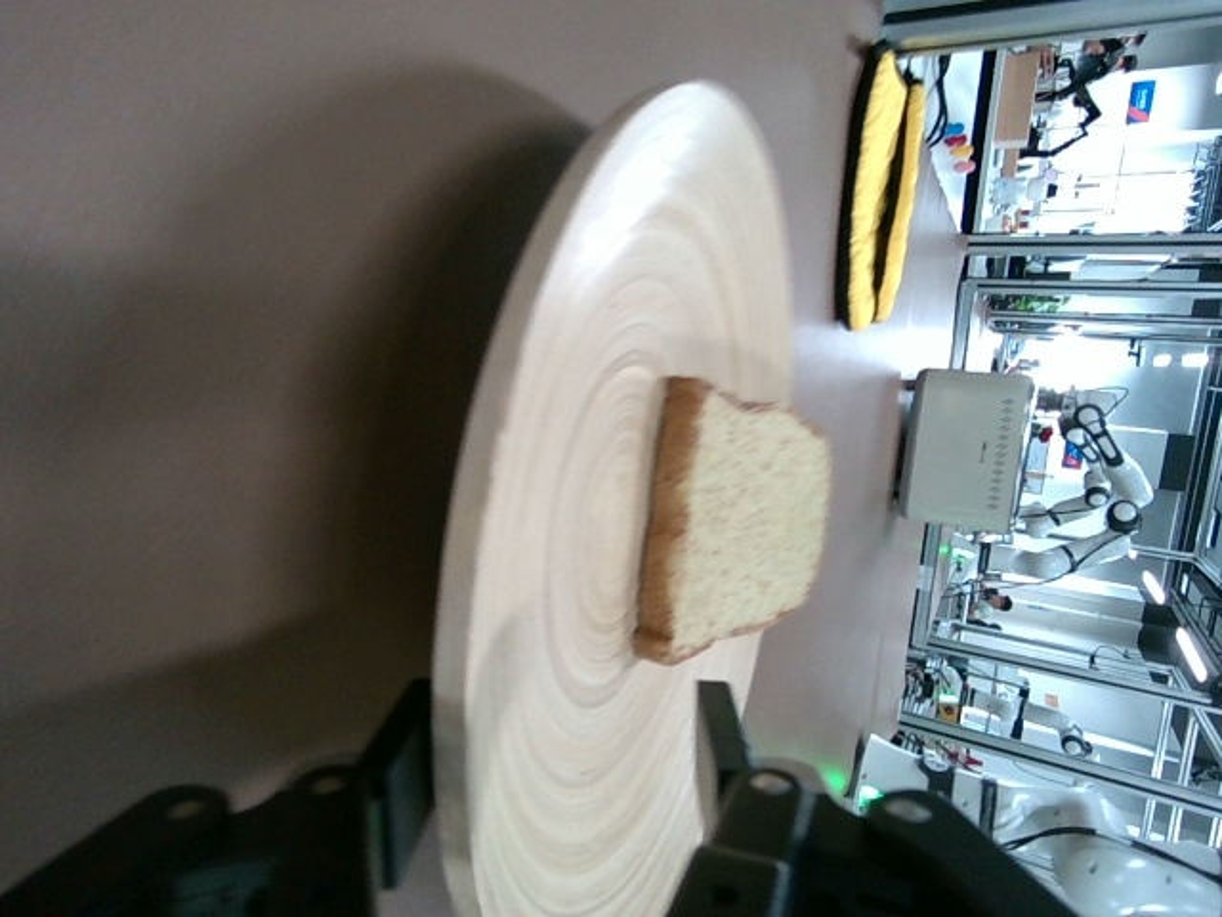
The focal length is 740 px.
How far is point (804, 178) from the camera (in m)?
0.52
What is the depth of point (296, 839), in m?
0.10
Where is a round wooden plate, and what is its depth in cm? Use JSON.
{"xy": [652, 277], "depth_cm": 25.7}
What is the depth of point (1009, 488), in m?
1.10
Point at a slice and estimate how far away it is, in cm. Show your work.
Pixel: (739, 497)
Edge pixels: (719, 639), (753, 406)
Size in the image = sqrt((753 - 719)^2 + (639 - 406)^2) = 235 px
True size ≈ 10.4 cm
Distance from the camera = focal length * true size / size in the image = 740 * 10.4 / 235 = 32.7 cm
